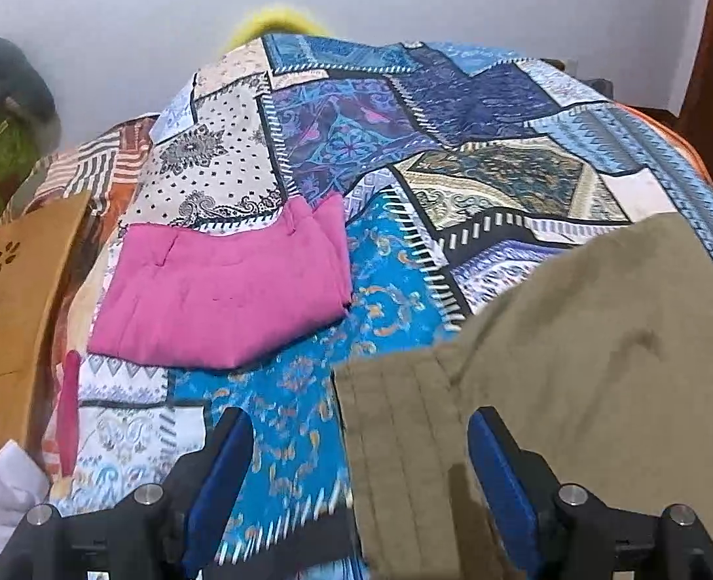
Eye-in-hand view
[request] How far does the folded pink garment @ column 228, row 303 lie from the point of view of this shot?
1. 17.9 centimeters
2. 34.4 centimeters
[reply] 2
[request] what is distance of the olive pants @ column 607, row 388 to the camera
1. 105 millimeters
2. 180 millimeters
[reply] 2
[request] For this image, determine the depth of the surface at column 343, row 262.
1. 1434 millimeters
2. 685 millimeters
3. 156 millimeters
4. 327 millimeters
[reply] 4
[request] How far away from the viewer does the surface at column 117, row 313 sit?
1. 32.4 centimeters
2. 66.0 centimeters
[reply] 1
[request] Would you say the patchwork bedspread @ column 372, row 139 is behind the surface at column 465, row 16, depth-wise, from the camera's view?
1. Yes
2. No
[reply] 2
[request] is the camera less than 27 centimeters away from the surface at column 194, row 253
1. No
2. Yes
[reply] 1
